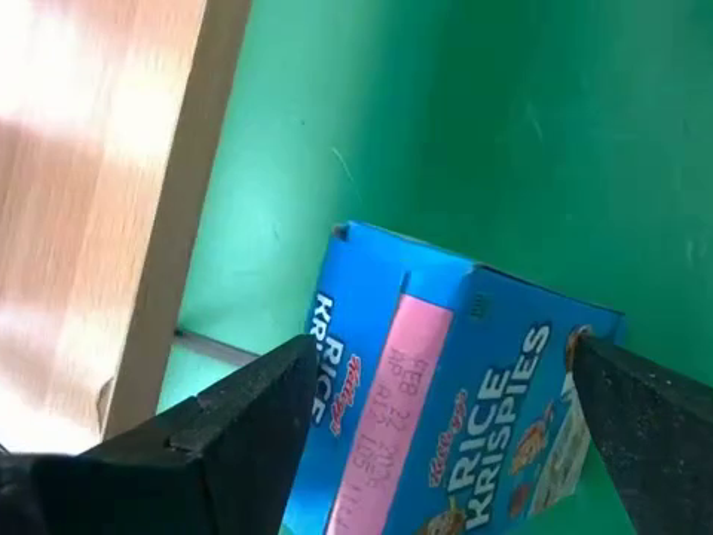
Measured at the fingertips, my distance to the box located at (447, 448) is 0.020 m.
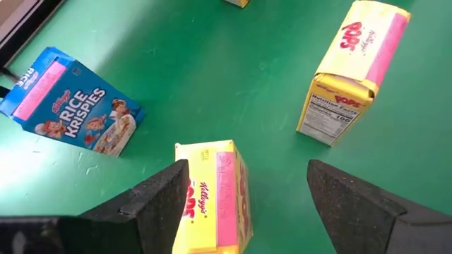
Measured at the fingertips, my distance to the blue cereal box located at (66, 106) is 0.190 m.
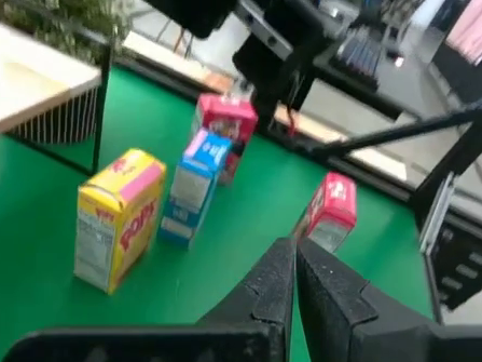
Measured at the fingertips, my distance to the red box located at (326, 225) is 0.288 m.
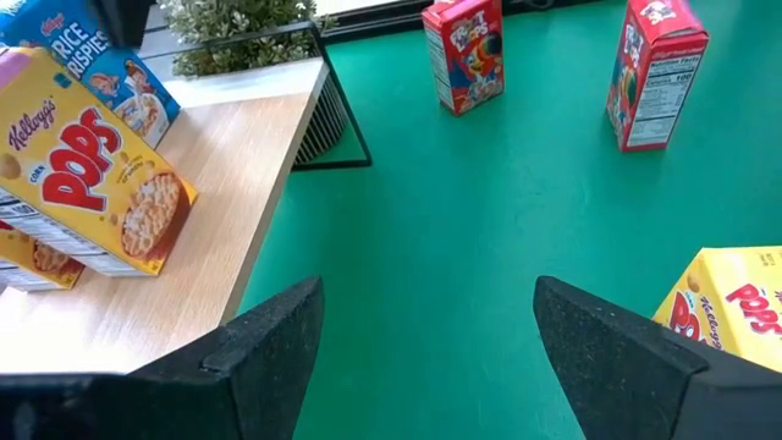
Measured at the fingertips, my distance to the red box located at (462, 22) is 0.376 m.
